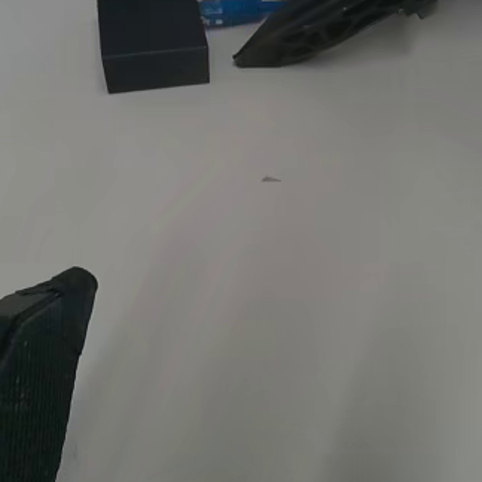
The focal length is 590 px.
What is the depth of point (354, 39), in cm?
27.8
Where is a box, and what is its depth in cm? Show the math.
Pixel: (152, 30)
Edges: (100, 39), (204, 28)
Size in the image = √((204 - 100)² + (39 - 28)²) = 105 px
Actual size ≈ 4.6 cm
Depth = focal length × actual size / size in the image = 590 × 4.6 / 105 = 25.8 cm
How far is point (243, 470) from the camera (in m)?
0.167
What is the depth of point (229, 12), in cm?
28.4
